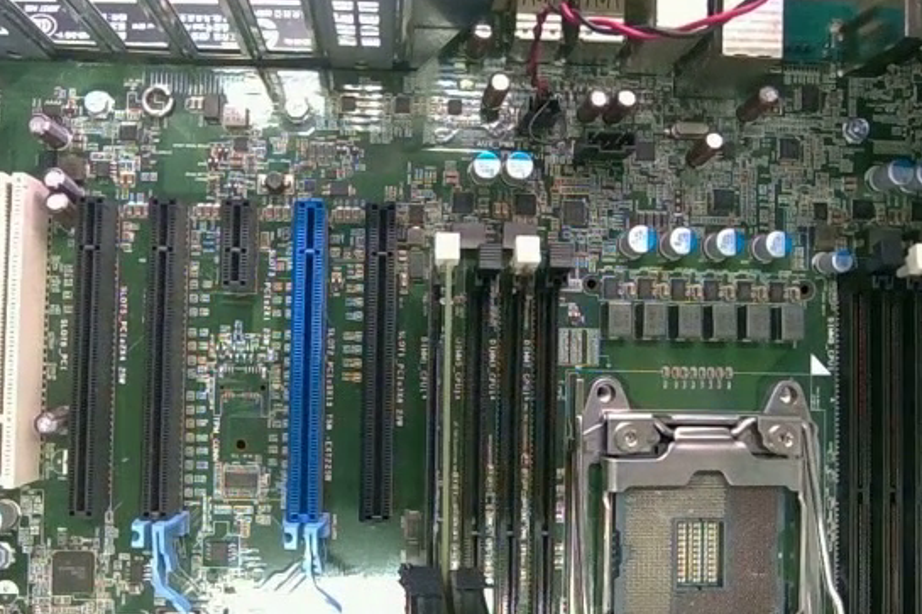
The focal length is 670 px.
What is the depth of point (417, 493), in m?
0.196
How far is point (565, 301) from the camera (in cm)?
19.9
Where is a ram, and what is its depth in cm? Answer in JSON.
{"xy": [447, 416], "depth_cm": 19.1}
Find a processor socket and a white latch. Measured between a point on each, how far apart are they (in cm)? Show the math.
Processor socket: at (707, 537), depth ~ 19.6 cm
White latch: at (447, 246), depth ~ 18.0 cm
Offset in the image plane ~ 11.4 cm
Depth offset = 19.6 - 18.0 = 1.6 cm
Straight-line distance = sqrt(offset in the image plane**2 + depth offset**2) = sqrt(11.4**2 + 1.6**2) = 11.5 cm
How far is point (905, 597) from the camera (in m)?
0.198
